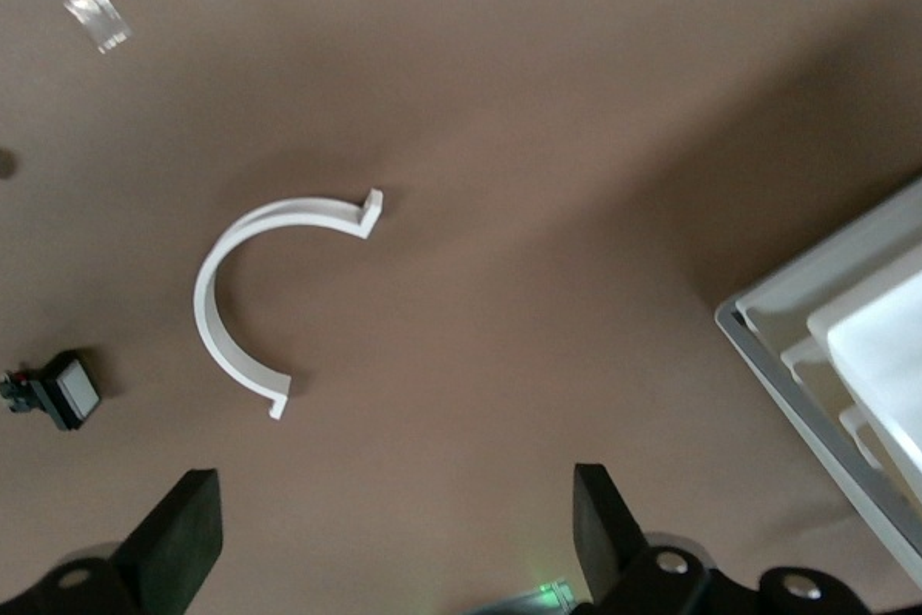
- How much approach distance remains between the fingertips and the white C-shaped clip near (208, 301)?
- 25.9 cm
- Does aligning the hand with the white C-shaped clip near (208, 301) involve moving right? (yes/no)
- No
